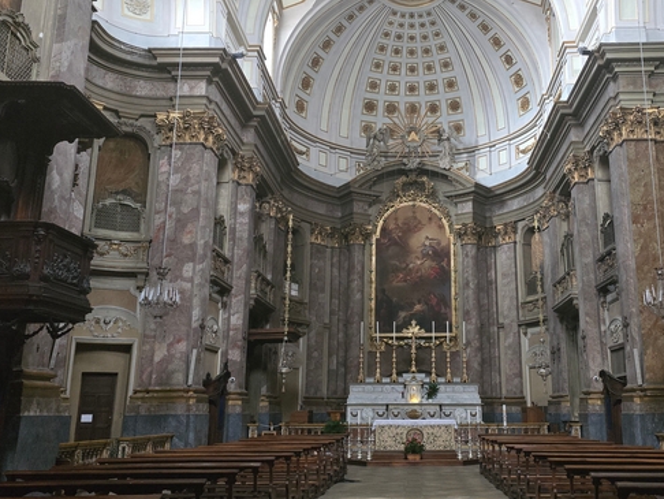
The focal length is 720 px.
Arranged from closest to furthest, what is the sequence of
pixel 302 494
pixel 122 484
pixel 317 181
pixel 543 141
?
pixel 122 484
pixel 302 494
pixel 543 141
pixel 317 181

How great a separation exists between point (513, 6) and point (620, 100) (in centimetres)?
1078

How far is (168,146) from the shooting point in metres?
18.1

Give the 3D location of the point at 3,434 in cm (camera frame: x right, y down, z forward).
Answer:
(-402, 226, 939)

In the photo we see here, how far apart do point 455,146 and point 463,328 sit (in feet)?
26.4

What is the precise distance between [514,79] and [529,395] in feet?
41.4

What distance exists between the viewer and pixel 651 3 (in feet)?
57.4

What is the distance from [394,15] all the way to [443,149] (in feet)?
19.6

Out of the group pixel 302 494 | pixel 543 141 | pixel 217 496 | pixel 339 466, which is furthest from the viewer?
pixel 543 141

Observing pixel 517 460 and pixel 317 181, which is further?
pixel 317 181

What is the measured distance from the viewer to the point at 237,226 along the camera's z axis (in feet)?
67.8

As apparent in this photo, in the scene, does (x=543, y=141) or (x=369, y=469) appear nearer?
(x=369, y=469)

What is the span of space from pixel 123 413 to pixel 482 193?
1683 centimetres

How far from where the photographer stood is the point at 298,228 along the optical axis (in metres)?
28.3

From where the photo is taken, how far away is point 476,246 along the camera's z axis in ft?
93.2

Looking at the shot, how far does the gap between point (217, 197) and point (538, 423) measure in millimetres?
11802

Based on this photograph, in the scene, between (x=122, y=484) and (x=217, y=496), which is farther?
(x=217, y=496)

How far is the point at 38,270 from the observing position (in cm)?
834

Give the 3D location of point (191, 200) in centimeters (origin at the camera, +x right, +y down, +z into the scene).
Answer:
(-333, -120, 1761)

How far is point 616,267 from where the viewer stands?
17.3m

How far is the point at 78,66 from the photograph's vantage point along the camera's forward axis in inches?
440

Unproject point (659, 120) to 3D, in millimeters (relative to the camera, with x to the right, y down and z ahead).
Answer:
(7810, -3065, 16454)

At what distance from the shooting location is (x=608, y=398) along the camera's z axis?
56.1 ft
